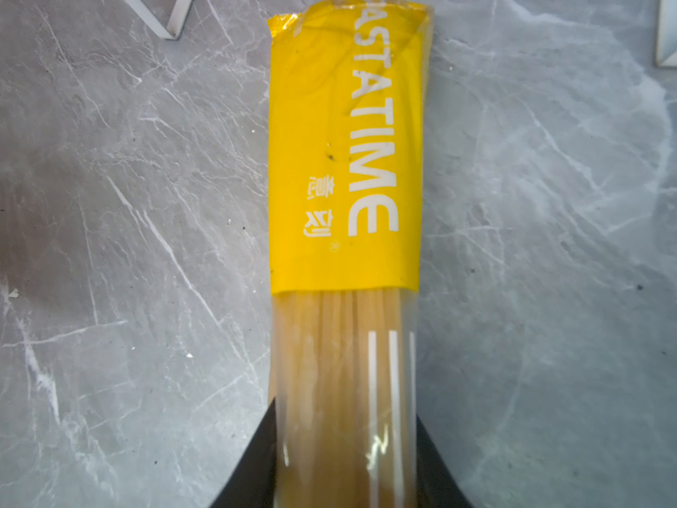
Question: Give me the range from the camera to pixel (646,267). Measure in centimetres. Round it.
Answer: About 11 cm

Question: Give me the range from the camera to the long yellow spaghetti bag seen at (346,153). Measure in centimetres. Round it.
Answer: About 11 cm

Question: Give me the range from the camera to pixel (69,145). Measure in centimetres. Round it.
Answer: About 21 cm

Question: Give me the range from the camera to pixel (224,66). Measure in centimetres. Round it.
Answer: About 19 cm

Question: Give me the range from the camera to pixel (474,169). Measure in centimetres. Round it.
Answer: About 14 cm

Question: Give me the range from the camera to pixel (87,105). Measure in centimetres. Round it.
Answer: About 21 cm

